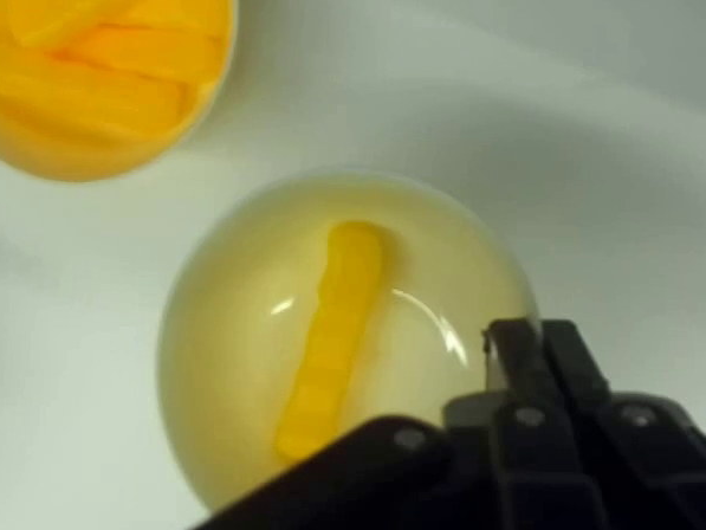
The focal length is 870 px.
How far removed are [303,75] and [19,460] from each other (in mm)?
145

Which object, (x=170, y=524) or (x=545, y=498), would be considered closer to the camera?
(x=545, y=498)

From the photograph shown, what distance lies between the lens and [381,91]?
0.765 ft

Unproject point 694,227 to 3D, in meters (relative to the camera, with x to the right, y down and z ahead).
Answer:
(0.087, -0.009, 0.220)

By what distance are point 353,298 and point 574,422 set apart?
0.228ft

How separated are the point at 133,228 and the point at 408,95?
0.289 ft

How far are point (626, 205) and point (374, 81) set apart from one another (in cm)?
7.4

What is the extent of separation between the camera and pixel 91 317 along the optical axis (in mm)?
257

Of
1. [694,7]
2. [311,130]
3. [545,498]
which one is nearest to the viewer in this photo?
[545,498]

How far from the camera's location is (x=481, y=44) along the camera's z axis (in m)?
0.227

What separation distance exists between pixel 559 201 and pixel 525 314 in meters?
0.056

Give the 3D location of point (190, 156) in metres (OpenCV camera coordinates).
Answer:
(-0.046, -0.031, 0.246)

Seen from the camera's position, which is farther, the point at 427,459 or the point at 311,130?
the point at 311,130

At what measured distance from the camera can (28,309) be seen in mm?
261

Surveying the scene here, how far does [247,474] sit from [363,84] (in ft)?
0.354

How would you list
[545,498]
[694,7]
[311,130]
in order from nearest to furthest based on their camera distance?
[545,498]
[694,7]
[311,130]

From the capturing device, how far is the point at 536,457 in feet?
0.377

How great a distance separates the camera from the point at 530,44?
0.224 m

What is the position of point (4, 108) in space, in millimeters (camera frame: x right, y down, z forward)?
(-90, -40, 225)

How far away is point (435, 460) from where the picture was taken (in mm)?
118

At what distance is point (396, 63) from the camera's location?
9.12 inches

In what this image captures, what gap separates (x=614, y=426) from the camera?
0.410 feet

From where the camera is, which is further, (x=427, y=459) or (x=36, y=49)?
(x=36, y=49)
